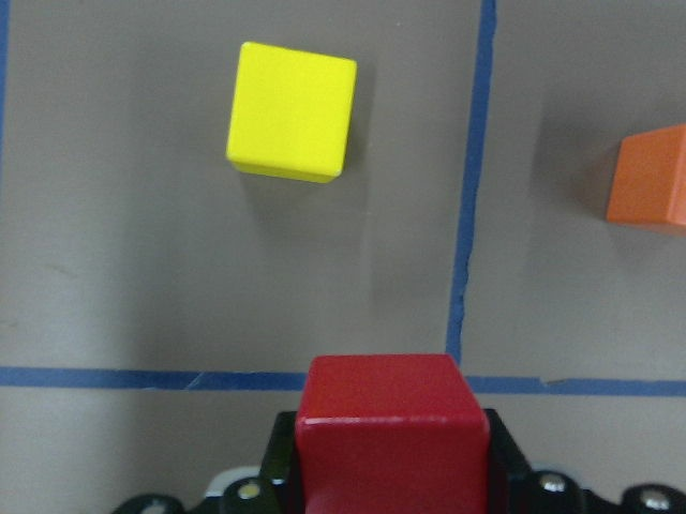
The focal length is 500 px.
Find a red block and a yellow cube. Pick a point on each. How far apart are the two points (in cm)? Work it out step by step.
Red block: pixel (390, 428), depth ~ 12.9 cm
Yellow cube: pixel (291, 110), depth ~ 21.1 cm
Gap across the image ~ 11.3 cm
Depth gap = 21.1 - 12.9 = 8.2 cm
Straight-line distance = sqrt(gap across the image**2 + depth gap**2) = sqrt(11.3**2 + 8.2**2) = 14.0 cm
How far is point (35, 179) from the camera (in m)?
0.24
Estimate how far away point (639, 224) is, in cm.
26.3
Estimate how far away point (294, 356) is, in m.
0.27
